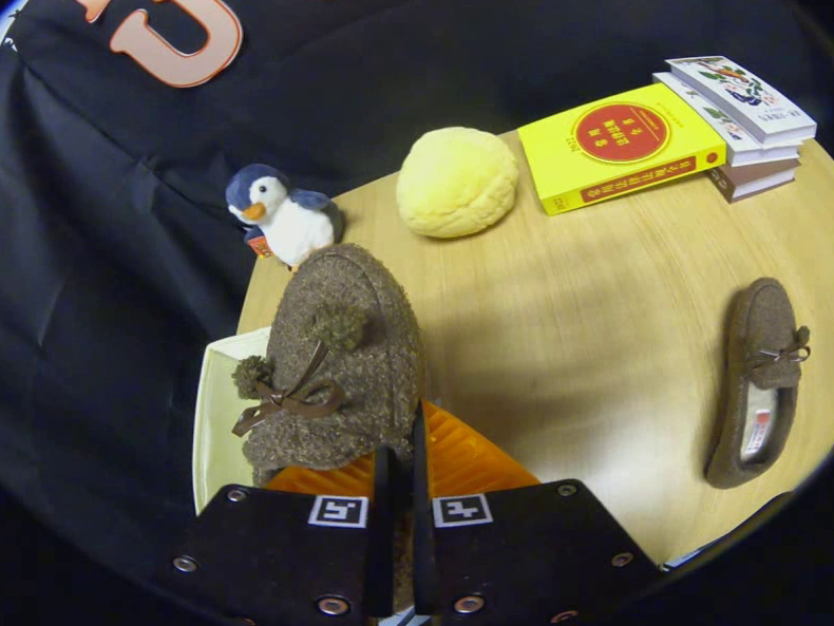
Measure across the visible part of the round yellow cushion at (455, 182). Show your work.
Actual span: about 15.1 cm
Edges: (397, 182), (516, 182)
Span in the image = 516 - 397 = 119 px
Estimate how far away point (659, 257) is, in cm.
31.8
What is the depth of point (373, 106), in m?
0.603
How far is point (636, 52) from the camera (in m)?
0.399
